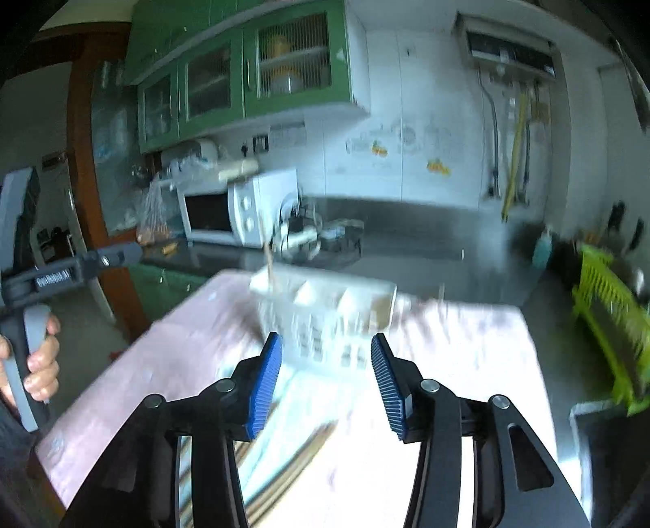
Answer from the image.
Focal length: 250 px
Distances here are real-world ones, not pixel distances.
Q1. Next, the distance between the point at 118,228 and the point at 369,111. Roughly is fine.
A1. Approximately 1.38m.

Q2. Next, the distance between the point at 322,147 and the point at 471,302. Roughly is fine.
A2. Approximately 0.83m.

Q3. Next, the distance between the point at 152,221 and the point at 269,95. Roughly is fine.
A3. Approximately 0.80m.

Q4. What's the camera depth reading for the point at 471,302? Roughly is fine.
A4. Approximately 0.53m.

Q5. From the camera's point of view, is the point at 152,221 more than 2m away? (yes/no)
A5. No.

